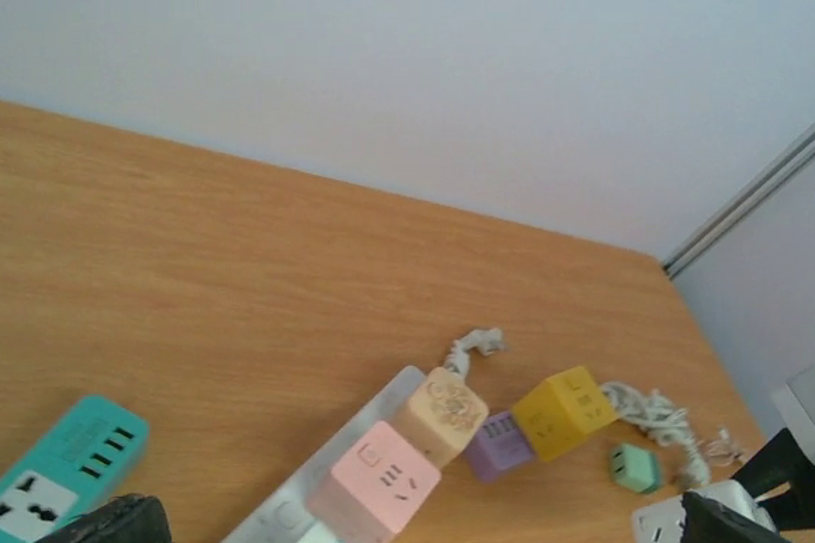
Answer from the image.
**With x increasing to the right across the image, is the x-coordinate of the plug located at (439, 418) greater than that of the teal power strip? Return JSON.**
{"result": "yes"}

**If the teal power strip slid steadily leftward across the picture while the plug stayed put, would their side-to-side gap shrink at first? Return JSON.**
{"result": "no"}

